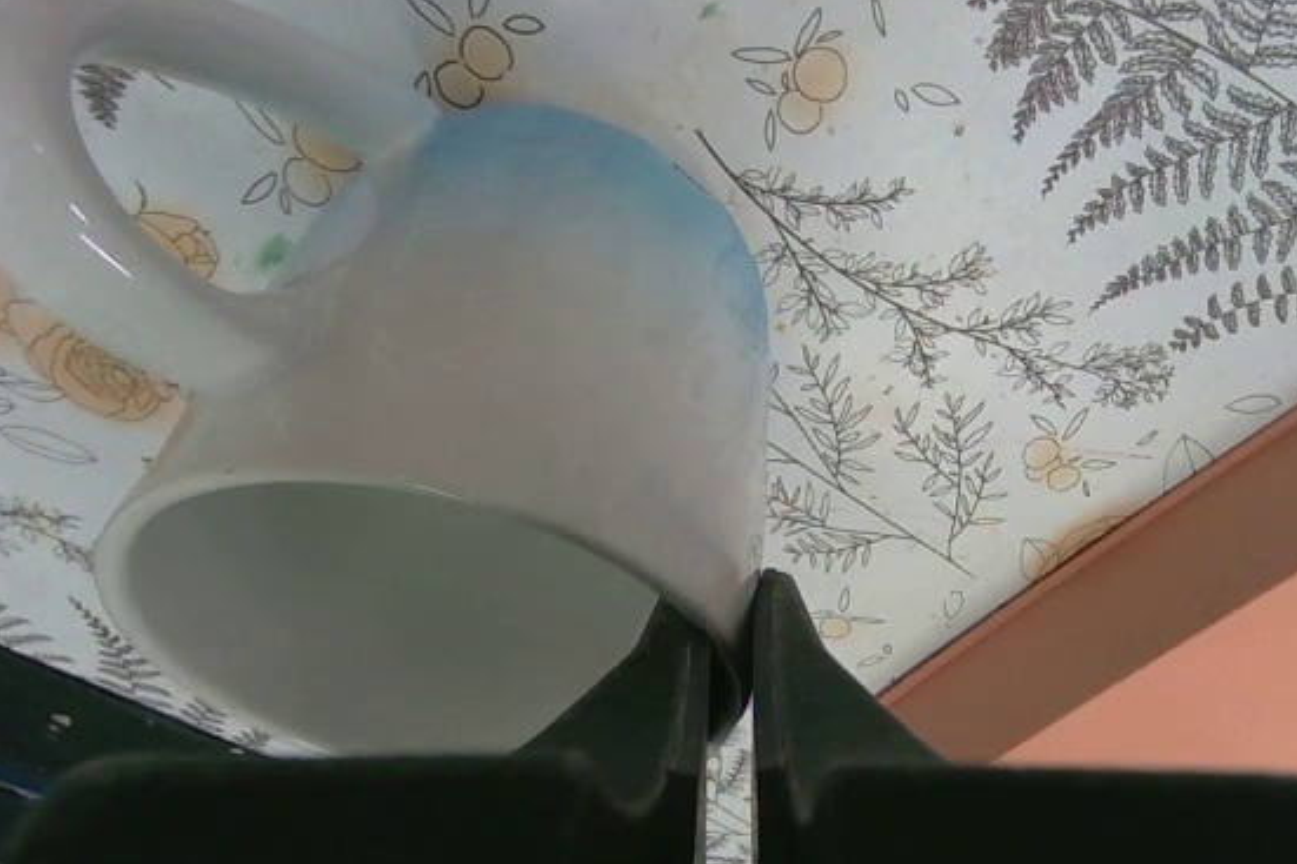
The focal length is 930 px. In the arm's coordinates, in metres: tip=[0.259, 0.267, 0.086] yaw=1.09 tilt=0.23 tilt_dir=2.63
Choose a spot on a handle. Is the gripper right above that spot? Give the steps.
Handle: at (67, 241)
Going straight down, the gripper lands at: (738, 360)
Offset right in the image ≈ -0.063 m
Offset up in the image ≈ 0.070 m
Image right, in the arm's axes = (cos(yaw), sin(yaw)) = (cos(1.09), sin(1.09)) = (0.462, 0.887)
Image up, in the arm's axes = (-sin(yaw), cos(yaw)) = (-0.887, 0.462)
Move = offset right * image right + offset up * image up = -0.063 * (0.462, 0.887) + 0.070 * (-0.887, 0.462) = (-0.091, -0.024) m
Target = tip + move = (0.259, 0.267) + (-0.091, -0.024) = (0.168, 0.243) m
Length of the move = sqrt((-0.091)^2 + (-0.024)^2) = 0.094 m
Lined up (within 0.02 m)? 0.094 >= 0.02, so no
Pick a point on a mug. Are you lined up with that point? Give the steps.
Mug: at (474, 436)
Going straight down, the gripper lands at: (738, 360)
Offset right in the image ≈ -0.029 m
Offset up in the image ≈ 0.046 m (measured in the arm's xy plane; from this camera angle, the point appears below the landing spot)
Image right, in the arm's axes = (cos(yaw), sin(yaw)) = (cos(1.09), sin(1.09)) = (0.462, 0.887)
Image up, in the arm's axes = (-sin(yaw), cos(yaw)) = (-0.887, 0.462)
Move = offset right * image right + offset up * image up = -0.029 * (0.462, 0.887) + 0.046 * (-0.887, 0.462) = (-0.054, -0.004) m
Target = tip + move = (0.259, 0.267) + (-0.054, -0.004) = (0.205, 0.263) m
Length of the move = sqrt((-0.054)^2 + (-0.004)^2) = 0.054 m
Lined up (within 0.02 m)? 0.054 >= 0.02, so no
